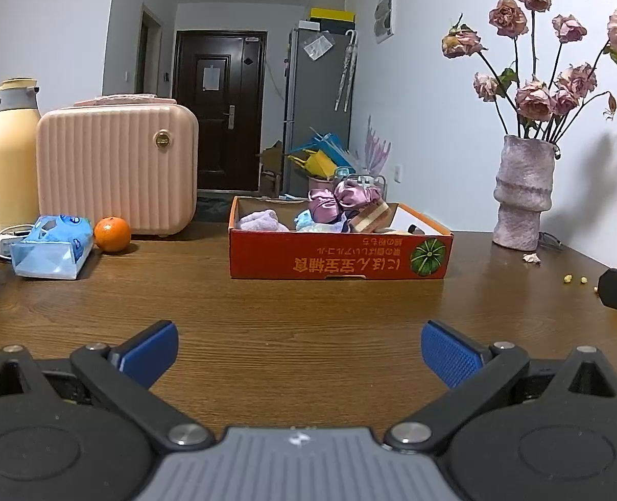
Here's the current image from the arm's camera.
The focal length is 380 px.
Q: Which one is closer up, the spot at (76, 248) or the spot at (26, 197)?
A: spot at (76, 248)
Q: Which one is closer up, the spot at (145, 422) or the spot at (496, 218)?
A: spot at (145, 422)
Q: Which one is closer up, the spot at (58, 196) or the spot at (398, 6)?
A: spot at (58, 196)
